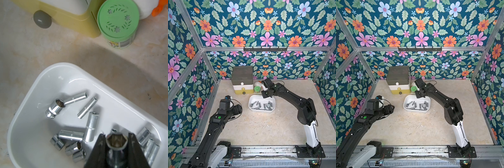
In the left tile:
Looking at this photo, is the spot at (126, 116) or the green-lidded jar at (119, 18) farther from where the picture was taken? The spot at (126, 116) is further away.
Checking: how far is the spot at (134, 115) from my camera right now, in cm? 18.3 cm from the camera.
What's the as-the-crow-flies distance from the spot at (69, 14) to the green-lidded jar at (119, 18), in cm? Close to 7.3 cm.
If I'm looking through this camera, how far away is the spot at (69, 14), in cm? It's roughly 16.2 cm from the lens.
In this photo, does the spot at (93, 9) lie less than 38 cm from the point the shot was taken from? yes
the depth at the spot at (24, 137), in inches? Somewhere near 7.6 in.
